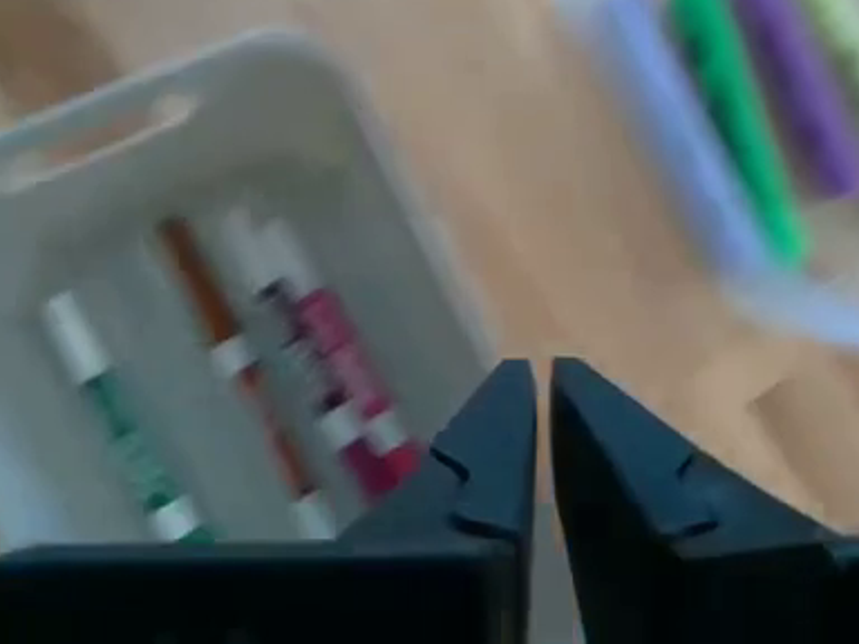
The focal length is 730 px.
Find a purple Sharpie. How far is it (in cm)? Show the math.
Pixel: (770, 16)
Edges: (763, 70), (816, 45)
Span in the image = √((816 − 763)² + (70 − 45)²) = 59 px
Real span ≈ 2.3 cm
Depth = focal length × real span / span in the image = 730 × 2.3 / 59 = 28.5 cm
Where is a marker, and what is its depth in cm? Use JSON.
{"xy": [168, 508], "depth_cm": 23.8}
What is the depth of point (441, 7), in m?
0.283
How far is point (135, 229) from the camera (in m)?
0.251
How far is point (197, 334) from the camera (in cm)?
25.2
